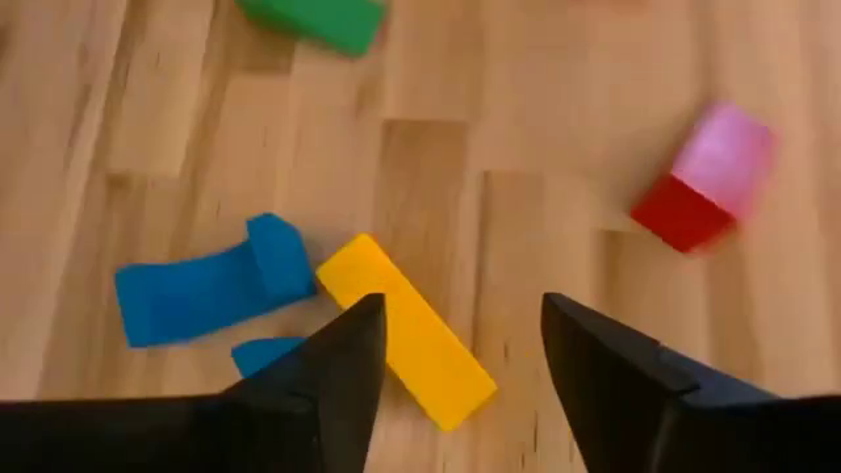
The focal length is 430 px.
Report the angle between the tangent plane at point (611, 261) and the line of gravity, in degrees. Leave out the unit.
90
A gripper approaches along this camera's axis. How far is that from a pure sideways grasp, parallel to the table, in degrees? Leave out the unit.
78
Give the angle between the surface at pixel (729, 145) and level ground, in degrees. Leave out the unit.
20
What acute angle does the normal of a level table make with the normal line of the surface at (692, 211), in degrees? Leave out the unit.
68
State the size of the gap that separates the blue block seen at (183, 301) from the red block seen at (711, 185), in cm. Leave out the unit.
12.5
